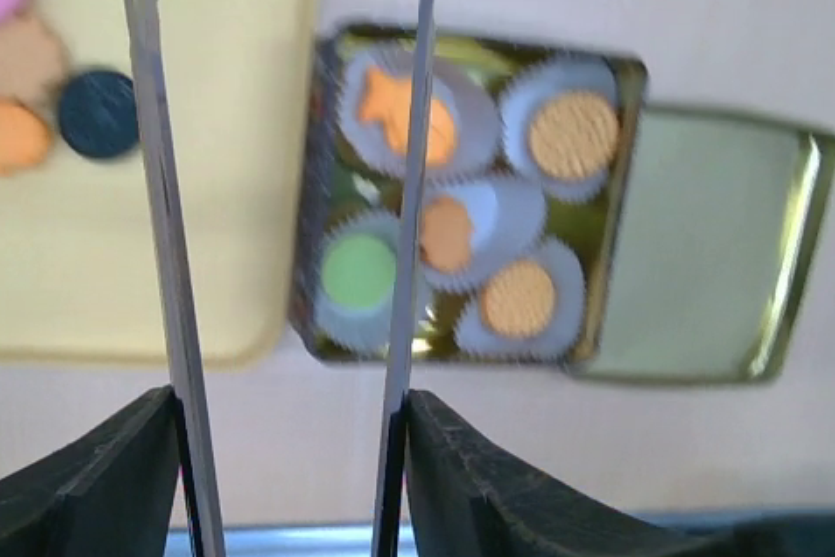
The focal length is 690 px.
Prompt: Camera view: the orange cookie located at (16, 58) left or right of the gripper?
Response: left

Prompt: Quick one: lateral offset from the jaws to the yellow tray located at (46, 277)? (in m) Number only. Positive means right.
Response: -0.139

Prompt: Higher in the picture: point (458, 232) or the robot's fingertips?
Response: point (458, 232)

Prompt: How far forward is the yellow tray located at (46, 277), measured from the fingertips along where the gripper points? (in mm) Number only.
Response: 169

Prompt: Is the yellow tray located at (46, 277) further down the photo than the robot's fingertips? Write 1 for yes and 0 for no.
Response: 0

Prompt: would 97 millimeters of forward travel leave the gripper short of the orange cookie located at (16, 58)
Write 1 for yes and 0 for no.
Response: 1

